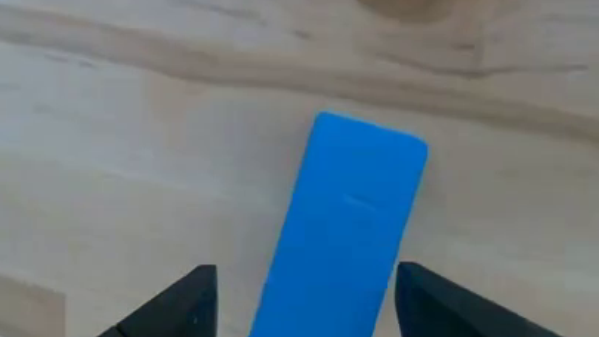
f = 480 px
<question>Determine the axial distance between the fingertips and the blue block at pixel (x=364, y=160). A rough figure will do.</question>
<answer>2 centimetres.</answer>
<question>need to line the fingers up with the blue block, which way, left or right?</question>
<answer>Right.</answer>
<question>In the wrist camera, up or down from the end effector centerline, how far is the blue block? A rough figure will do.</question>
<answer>Up: 2 centimetres.</answer>
